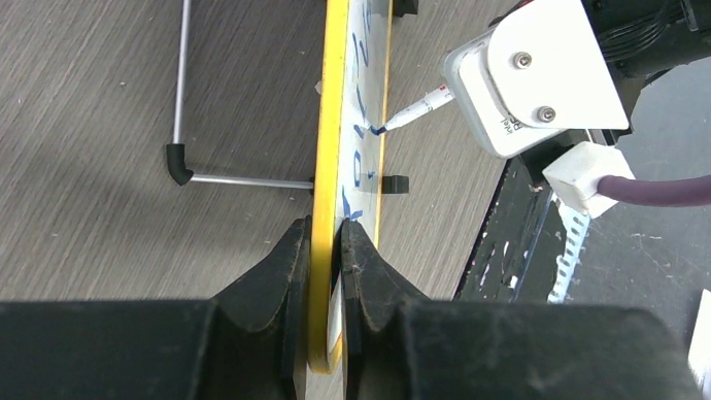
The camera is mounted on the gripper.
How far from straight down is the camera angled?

About 29 deg

